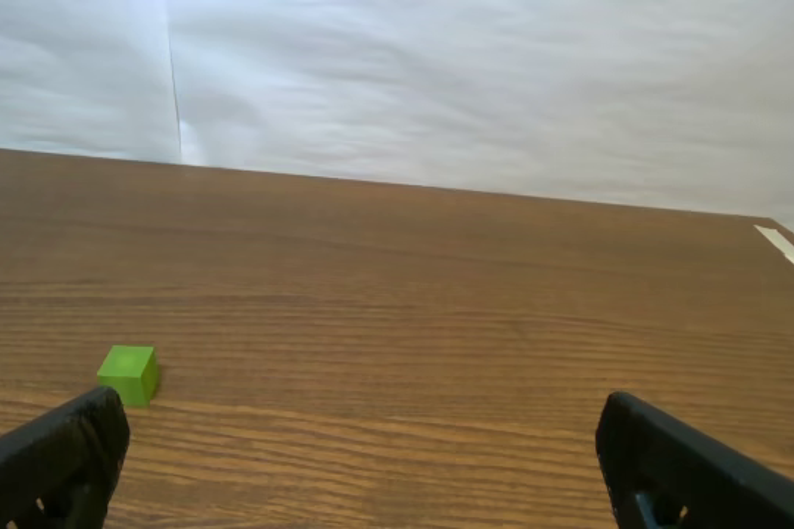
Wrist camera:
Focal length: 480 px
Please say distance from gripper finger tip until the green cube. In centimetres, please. 24.6 cm
